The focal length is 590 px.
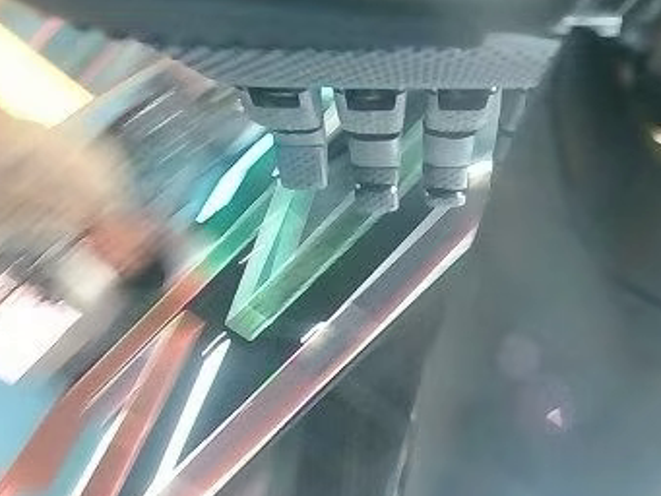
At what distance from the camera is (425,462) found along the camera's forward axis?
0.081 metres

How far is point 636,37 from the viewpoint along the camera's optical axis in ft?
0.165

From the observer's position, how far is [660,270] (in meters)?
0.050

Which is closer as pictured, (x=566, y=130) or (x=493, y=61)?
(x=566, y=130)

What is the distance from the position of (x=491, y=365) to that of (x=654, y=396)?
0.019 m

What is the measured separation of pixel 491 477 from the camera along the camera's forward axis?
0.071 metres

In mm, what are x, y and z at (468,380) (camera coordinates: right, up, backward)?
(17, -17, -72)

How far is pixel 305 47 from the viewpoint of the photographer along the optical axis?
2.67 inches

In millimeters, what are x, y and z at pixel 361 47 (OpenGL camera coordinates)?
(4, 22, -66)

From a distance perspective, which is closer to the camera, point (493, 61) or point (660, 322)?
point (660, 322)

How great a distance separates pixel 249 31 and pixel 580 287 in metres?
0.044

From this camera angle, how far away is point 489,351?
2.66 inches

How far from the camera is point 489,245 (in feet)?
0.221

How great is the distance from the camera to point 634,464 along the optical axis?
61 mm

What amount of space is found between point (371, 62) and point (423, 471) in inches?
2.36

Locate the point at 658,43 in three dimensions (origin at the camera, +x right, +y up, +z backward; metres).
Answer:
(0.028, 0.018, -0.047)

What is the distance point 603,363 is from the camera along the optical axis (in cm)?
5.7

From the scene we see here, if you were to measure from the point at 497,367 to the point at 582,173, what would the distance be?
2.6 cm
